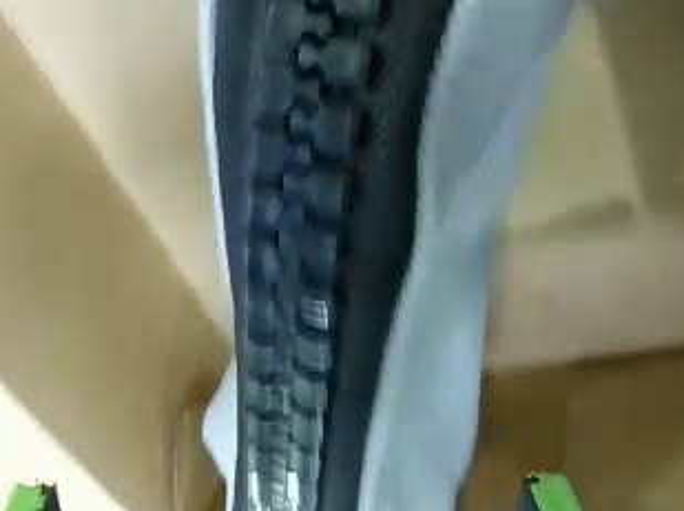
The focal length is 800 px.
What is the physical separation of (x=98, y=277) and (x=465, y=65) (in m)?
0.170

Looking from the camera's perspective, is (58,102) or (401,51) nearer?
(401,51)

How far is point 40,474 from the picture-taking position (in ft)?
0.733

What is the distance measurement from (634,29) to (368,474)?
0.124m

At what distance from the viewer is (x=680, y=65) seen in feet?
0.615

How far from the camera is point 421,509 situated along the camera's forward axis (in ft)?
0.610

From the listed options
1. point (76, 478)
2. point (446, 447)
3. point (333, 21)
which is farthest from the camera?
point (76, 478)

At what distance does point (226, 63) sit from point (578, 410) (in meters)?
0.186

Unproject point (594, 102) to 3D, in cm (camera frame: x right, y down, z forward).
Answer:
(6.6, -4.0, 20.1)

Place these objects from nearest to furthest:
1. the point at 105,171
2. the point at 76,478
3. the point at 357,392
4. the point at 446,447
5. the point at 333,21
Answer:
the point at 333,21
the point at 357,392
the point at 446,447
the point at 76,478
the point at 105,171

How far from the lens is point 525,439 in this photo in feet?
0.808

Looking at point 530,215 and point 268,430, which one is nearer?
point 268,430

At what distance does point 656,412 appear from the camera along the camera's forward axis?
0.232 metres

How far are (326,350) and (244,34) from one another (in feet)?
0.157

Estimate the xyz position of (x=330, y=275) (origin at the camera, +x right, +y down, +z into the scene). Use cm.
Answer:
(-0.1, 0.3, 11.1)

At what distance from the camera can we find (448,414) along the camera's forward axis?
19.6 centimetres

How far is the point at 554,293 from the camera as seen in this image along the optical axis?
0.247m

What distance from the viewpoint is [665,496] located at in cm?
20.4

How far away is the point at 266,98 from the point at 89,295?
155 millimetres

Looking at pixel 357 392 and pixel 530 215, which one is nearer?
pixel 357 392

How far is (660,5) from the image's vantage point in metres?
0.179

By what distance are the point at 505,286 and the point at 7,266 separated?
0.149 metres

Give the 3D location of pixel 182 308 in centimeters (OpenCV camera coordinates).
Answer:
(-5.5, 1.8, 27.5)
